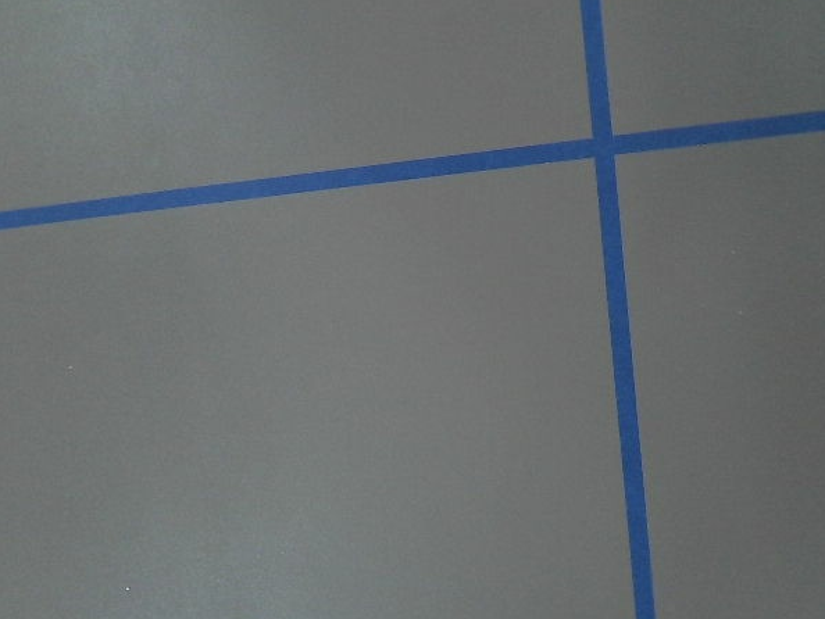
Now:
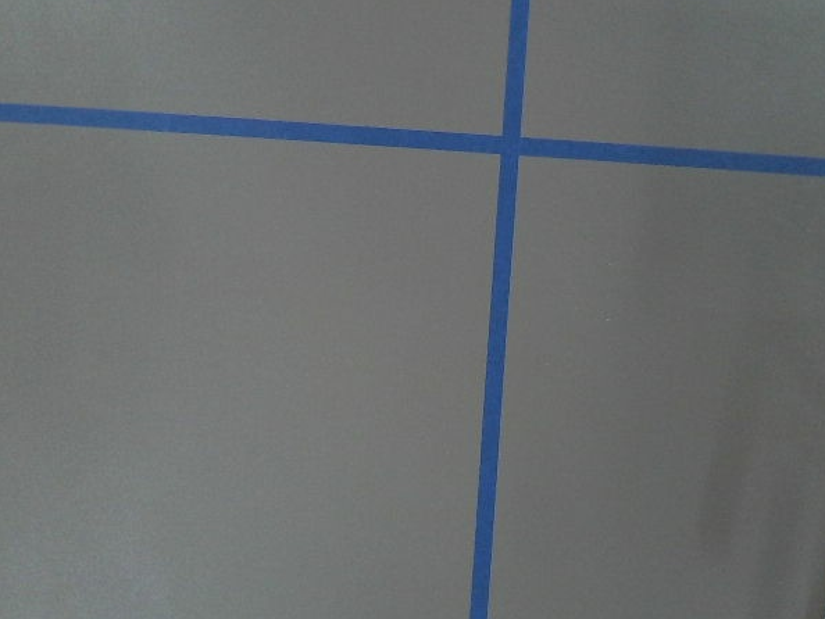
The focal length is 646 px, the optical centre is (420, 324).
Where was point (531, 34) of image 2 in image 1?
[606, 26]
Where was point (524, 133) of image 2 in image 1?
[616, 132]
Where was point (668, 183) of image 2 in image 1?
[783, 155]
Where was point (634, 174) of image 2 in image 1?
[742, 151]
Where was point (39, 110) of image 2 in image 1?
[137, 199]
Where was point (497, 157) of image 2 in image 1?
[591, 161]
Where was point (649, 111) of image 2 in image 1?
[748, 82]
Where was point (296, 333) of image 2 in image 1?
[413, 375]
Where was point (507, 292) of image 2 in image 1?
[624, 299]
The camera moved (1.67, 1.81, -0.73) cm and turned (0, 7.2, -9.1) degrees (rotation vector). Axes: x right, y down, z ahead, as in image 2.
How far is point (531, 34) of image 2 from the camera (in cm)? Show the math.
Match in image 1: (606, 26)
Lens distortion: small
Corrected for the turn = (606, 26) rotated by (0, -7.2, 9.1) degrees = (564, 61)
Disparity in x = 564 - 531 = 33 px
Pixels from centre = 564 - 420 = 144 px
Depth = (focal length * move right - pixels from centre * move ahead) / disparity = (646 * 1.67 - 144 * (-0.73)) / 33 = (1078.82 - (-105.12)) / 33 = 1183.94 / 33 = 35.9 cm
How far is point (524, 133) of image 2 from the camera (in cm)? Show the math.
Match in image 1: (616, 132)
Lens distortion: small
Corrected for the turn = (616, 132) rotated by (0, -7.2, 9.1) degrees = (557, 164)
Disparity in x = 557 - 524 = 33 px
Pixels from centre = 557 - 420 = 137 px
Depth = (focal length * move right - pixels from centre * move ahead) / disparity = (646 * 1.67 - 137 * (-0.73)) / 33 = (1078.82 - (-100.01)) / 33 = 1178.83 / 33 = 35.7 cm
